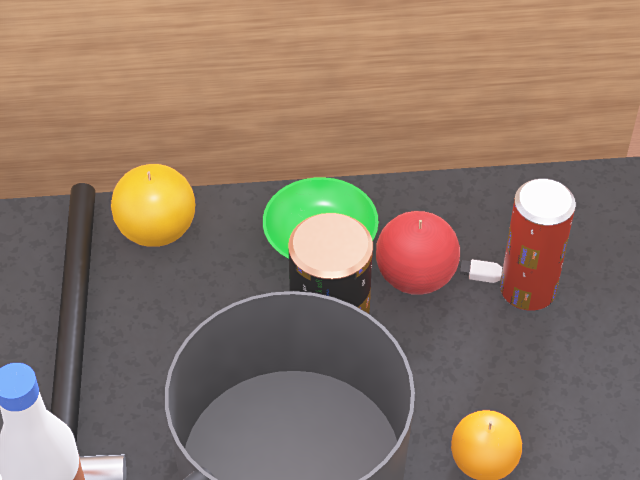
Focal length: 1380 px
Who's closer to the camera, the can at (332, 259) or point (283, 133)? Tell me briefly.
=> the can at (332, 259)
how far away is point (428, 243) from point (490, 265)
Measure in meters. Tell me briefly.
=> roughly 0.09 meters
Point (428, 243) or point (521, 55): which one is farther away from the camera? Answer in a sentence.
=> That would be point (521, 55).
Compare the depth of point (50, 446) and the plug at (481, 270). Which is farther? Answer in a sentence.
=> The plug at (481, 270) is further.
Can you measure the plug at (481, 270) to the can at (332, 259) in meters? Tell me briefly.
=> Around 0.18 meters.
